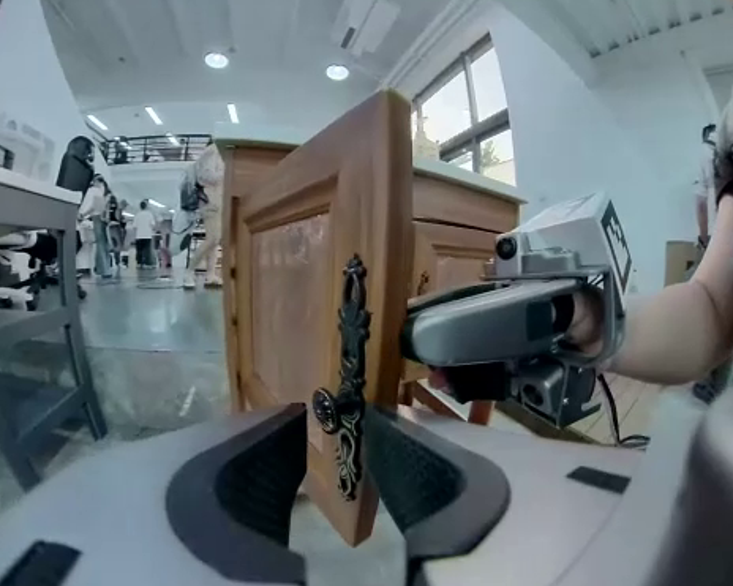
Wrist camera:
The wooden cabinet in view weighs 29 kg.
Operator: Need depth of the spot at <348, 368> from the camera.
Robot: Depth: 0.113 m.
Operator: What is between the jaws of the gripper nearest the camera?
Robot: The edge of a wooden cabinet door and its knob
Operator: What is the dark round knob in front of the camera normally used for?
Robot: Pulling something open or closed
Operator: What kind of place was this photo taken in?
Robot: It was taken in a large indoor room with white walls, ceiling lights and people in the background.
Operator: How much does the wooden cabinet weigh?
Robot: The wooden cabinet weighs 29 kg.
